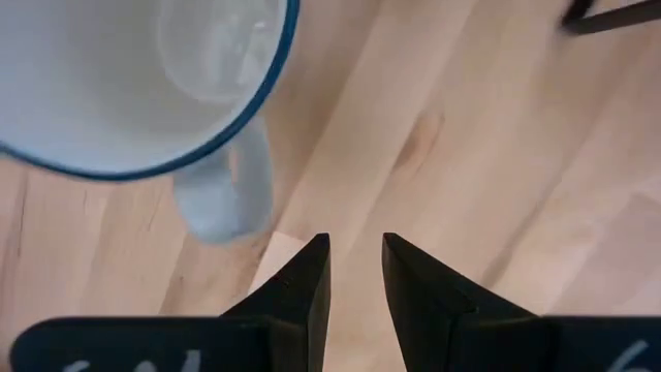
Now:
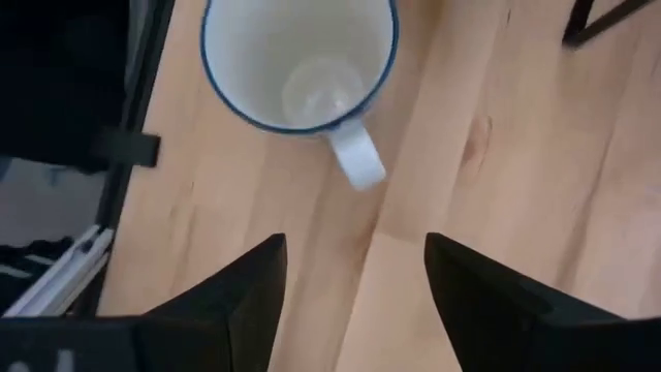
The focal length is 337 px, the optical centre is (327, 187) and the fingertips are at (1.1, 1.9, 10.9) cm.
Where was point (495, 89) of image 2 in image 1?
[460, 70]
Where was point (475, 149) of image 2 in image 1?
[416, 148]
